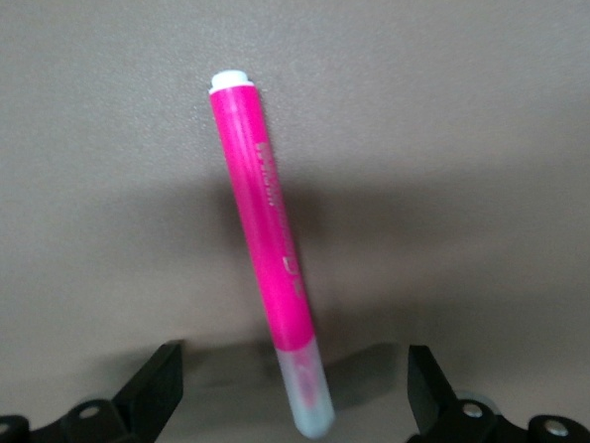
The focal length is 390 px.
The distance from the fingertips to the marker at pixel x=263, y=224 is 0.068 m.
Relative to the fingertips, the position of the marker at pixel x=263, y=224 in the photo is higher.
